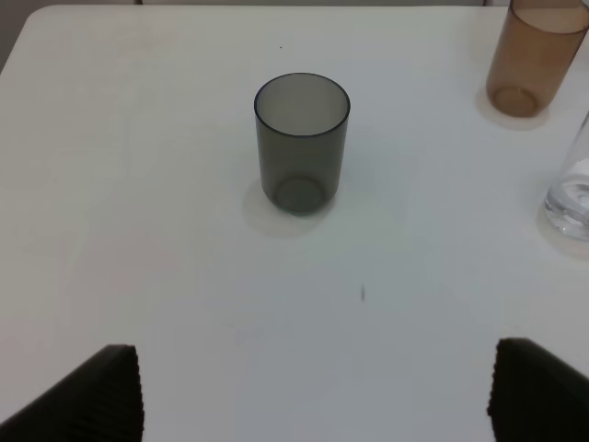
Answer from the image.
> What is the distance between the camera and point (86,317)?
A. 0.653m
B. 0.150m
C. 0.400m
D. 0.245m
C. 0.400m
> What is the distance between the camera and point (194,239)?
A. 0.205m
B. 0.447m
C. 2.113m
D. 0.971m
B. 0.447m
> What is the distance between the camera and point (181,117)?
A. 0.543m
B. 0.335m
A. 0.543m
